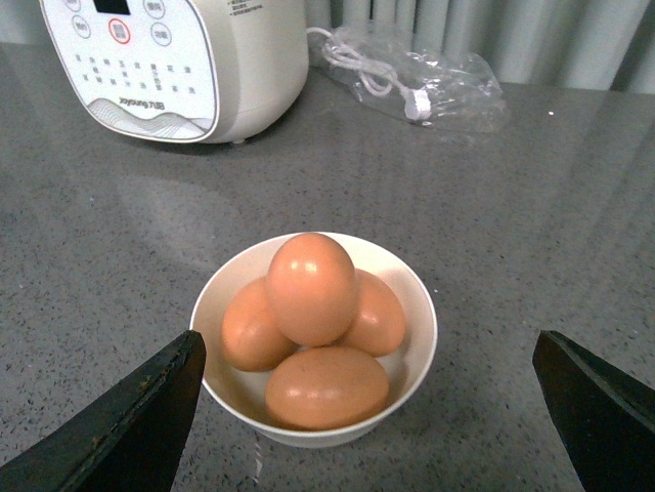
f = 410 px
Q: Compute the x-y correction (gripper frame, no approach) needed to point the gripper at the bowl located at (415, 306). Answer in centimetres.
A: Right 3.6 cm / down 6.0 cm
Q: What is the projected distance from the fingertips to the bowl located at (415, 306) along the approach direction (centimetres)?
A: Approx. 9.1 cm
